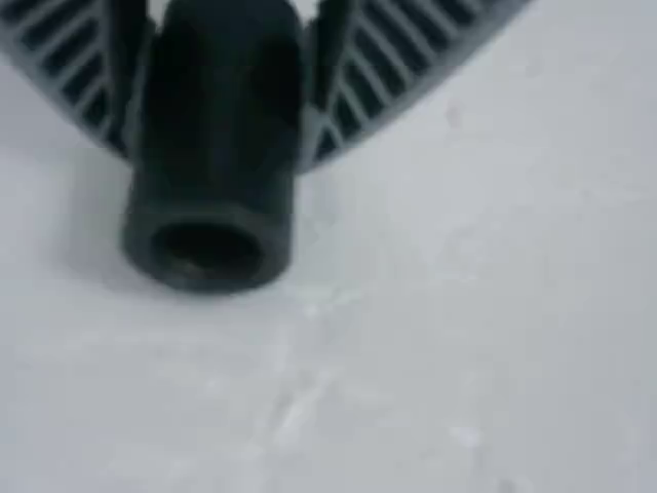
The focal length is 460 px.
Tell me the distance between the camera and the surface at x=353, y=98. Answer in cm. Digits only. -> 8.2
